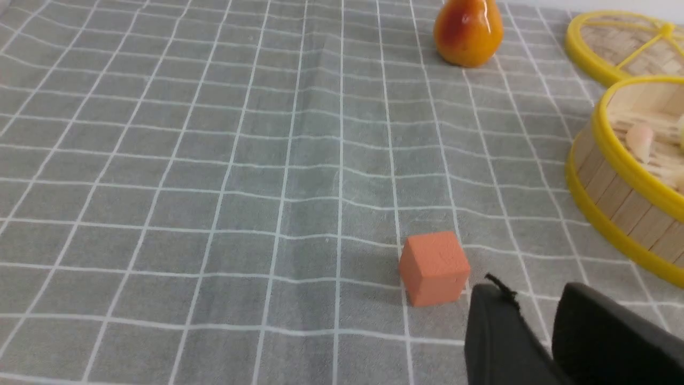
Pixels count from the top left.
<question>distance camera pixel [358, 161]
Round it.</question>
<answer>Somewhere near 0.44 m.</answer>
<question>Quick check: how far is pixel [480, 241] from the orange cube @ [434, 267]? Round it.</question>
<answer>They're about 0.08 m apart.</answer>
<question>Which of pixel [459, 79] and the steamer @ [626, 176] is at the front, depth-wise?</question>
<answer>I'd say the steamer @ [626, 176].</answer>
